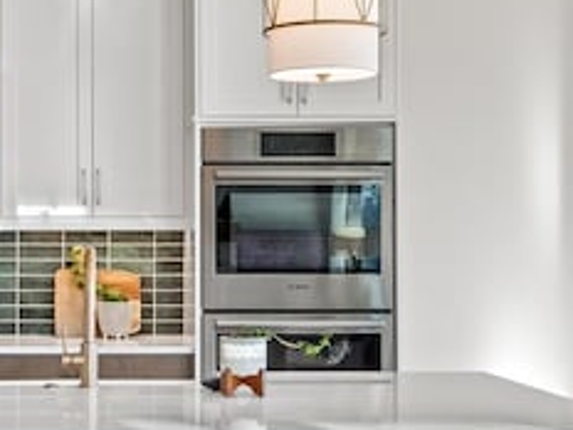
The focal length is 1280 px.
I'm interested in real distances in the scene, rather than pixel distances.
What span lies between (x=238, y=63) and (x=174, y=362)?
1152mm

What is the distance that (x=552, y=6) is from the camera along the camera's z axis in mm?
5737

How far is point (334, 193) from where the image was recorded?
4.93 meters

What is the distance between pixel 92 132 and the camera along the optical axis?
5.00 meters

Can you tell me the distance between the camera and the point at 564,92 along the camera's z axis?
5.74 metres

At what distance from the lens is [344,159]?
16.2ft

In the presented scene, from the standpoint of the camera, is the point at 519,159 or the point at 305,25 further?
the point at 519,159

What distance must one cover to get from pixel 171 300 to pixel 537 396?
7.84 feet

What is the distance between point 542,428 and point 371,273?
2.31m

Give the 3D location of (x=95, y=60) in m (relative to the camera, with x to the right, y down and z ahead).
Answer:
(-0.75, -0.61, 5.00)

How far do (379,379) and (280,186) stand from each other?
1574 millimetres

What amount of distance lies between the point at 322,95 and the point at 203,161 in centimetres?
51

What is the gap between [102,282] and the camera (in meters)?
5.16

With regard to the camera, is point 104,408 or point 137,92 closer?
point 104,408

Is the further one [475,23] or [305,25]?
[475,23]

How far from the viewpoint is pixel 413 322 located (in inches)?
221

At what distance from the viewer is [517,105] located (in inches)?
225

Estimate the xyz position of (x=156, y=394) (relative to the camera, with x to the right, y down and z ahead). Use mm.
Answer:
(-311, 432, 3074)

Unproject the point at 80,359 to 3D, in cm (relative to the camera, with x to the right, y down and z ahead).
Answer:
(-52, 37, 322)

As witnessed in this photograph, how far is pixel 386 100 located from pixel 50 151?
1.30 m

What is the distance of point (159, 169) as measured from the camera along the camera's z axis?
502 centimetres
